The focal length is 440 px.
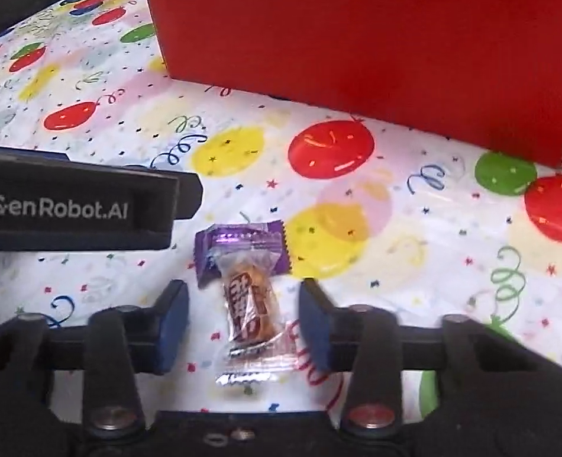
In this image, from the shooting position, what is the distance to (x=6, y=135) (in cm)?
29.6

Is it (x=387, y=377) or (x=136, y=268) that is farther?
(x=136, y=268)

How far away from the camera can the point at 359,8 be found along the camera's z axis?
199 mm

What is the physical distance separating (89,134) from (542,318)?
0.287m

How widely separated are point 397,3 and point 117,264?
0.600ft

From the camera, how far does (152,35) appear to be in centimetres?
39.1

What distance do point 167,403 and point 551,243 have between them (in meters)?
0.177

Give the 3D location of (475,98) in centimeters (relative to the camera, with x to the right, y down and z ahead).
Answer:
(10.2, -6.5, 20.6)

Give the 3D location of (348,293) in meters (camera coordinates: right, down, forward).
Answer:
(0.027, 0.026, 0.176)

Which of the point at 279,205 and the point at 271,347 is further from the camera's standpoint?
the point at 279,205

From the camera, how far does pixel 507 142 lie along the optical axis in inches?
8.46

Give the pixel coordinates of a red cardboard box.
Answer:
[372, 33]

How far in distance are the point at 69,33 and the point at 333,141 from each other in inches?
15.15

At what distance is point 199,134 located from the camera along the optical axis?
26.1 cm

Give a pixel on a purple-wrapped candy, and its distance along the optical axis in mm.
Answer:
[236, 238], 188 mm

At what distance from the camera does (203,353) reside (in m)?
0.161

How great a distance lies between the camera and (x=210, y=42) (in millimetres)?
271

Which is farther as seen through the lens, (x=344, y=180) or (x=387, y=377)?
(x=344, y=180)

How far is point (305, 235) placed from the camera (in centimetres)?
19.9
